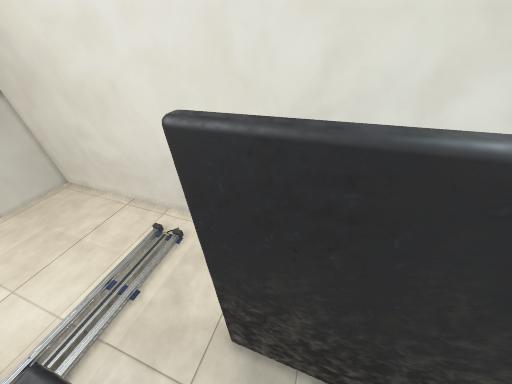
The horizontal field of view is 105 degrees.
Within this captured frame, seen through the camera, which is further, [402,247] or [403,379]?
[403,379]

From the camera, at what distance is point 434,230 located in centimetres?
28.4

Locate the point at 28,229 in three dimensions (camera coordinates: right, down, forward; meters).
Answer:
(-1.977, 0.326, 1.725)

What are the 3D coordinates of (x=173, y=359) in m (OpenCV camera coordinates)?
(-0.409, 0.831, 0.985)

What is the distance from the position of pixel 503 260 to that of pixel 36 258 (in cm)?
235.9

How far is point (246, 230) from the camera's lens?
0.432 metres

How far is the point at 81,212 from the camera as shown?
1879 millimetres

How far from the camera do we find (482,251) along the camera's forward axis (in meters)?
0.278

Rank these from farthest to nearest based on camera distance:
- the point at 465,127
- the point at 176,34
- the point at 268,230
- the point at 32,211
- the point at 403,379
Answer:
the point at 32,211
the point at 176,34
the point at 465,127
the point at 403,379
the point at 268,230

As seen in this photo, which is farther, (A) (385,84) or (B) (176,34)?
(B) (176,34)

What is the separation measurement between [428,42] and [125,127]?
176.0cm

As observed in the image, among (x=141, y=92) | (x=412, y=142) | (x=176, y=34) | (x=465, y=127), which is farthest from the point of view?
(x=141, y=92)

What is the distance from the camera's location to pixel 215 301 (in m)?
1.198

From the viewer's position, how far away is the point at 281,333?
719mm

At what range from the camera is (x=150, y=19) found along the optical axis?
0.977 meters

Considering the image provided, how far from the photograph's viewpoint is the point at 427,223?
281 mm

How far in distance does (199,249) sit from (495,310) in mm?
1452

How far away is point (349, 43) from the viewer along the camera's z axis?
2.567 ft

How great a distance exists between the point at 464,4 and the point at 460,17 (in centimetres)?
3.2

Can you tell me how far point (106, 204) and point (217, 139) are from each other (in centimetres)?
217.8

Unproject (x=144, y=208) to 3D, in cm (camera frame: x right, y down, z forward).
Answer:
(-106.4, 15.7, 189.5)

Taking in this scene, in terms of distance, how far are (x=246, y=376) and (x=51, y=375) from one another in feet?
2.637

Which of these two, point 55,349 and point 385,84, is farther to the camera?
point 55,349
